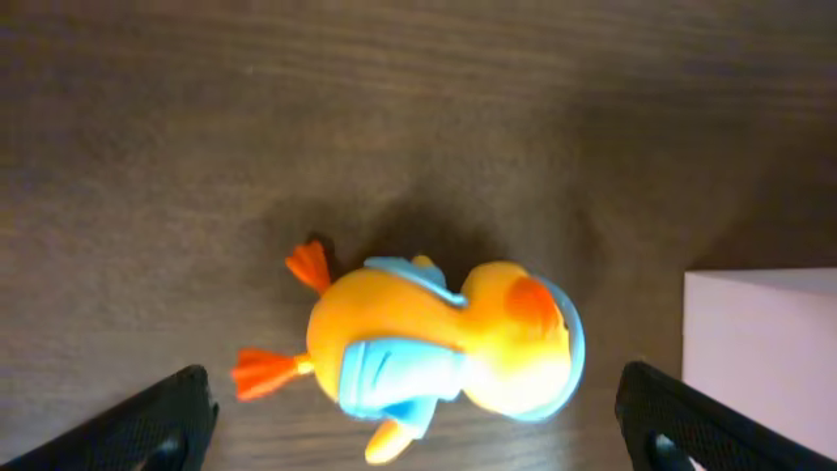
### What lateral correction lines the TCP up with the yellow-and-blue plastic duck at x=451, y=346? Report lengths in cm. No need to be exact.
right 1cm

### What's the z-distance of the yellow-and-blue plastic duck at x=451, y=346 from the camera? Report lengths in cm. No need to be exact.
14cm

